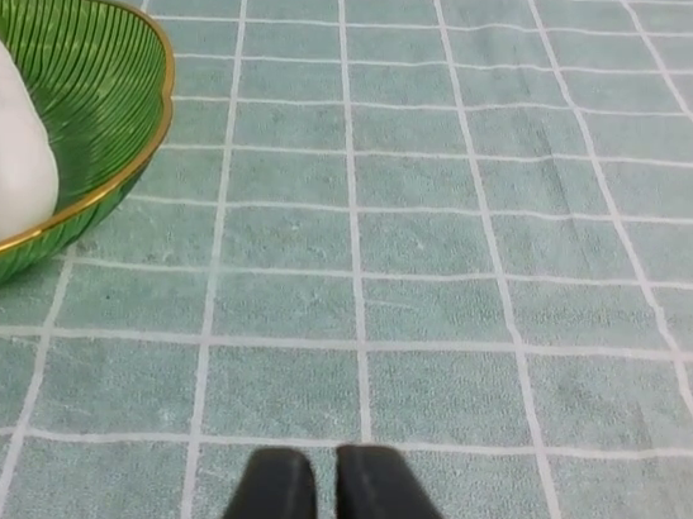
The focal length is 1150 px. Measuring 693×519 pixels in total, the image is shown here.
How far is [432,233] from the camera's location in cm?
41.6

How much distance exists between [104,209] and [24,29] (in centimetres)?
16.1

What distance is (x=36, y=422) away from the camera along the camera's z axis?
1.072ft

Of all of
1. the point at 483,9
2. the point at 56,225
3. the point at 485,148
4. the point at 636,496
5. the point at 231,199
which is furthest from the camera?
the point at 483,9

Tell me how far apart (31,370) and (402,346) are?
0.376 ft

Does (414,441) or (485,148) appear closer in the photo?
(414,441)

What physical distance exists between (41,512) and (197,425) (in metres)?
0.051

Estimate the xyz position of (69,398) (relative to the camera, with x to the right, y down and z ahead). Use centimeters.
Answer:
(-8.2, 4.1, 33.6)

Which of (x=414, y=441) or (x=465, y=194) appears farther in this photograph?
(x=465, y=194)

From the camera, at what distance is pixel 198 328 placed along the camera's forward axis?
363 mm

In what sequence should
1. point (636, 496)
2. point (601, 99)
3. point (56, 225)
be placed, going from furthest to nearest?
point (601, 99) > point (56, 225) > point (636, 496)

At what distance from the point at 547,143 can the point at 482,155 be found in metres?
0.030

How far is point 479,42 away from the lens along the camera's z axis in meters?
0.543

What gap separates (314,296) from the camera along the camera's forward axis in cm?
38.2

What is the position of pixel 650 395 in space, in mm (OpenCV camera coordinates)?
(92, 41, 353)

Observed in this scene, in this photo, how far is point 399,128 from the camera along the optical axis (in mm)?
474

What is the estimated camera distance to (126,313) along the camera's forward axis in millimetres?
367

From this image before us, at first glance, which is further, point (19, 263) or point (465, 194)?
point (465, 194)

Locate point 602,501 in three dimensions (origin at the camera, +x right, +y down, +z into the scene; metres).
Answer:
(0.069, 0.066, 0.318)

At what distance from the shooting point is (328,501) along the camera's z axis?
0.311 m

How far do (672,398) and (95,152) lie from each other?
227 mm

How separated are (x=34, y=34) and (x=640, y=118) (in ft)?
0.857

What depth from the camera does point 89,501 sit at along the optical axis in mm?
306
